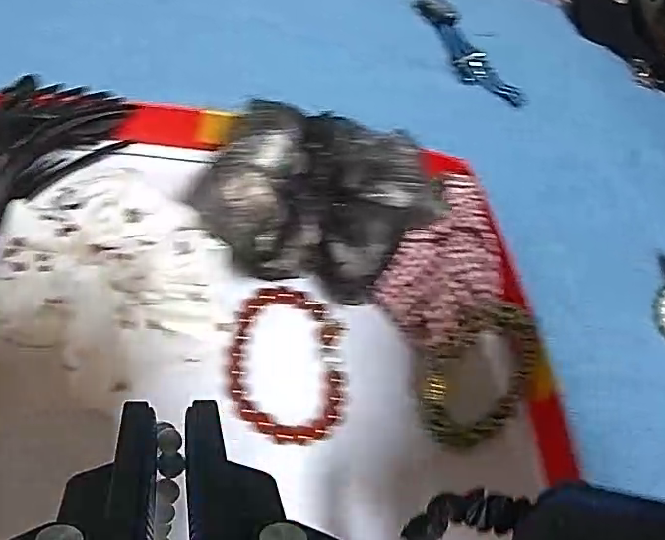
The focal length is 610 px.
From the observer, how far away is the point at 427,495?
0.228m

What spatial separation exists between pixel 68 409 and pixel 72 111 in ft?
0.406

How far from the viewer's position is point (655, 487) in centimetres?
28.6

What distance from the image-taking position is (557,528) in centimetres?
13.0

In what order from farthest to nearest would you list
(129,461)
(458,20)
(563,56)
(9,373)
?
(563,56) → (458,20) → (9,373) → (129,461)

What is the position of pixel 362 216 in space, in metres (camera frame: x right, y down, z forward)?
(0.012, -0.020, 0.234)

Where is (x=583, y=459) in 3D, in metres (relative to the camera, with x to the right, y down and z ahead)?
(0.132, 0.092, 0.278)

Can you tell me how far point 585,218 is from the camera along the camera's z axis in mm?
409

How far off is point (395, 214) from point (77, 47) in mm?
226

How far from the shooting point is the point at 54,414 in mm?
188

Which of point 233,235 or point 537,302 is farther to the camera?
point 537,302

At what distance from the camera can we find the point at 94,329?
0.180m

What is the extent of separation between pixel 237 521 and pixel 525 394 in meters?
0.213

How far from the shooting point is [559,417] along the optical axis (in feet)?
0.825

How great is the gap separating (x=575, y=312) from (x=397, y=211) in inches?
6.70

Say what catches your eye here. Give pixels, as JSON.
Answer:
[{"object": "grey bead bracelet", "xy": [169, 472]}]

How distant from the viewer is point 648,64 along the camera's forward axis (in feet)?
2.274

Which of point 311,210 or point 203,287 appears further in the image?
point 311,210
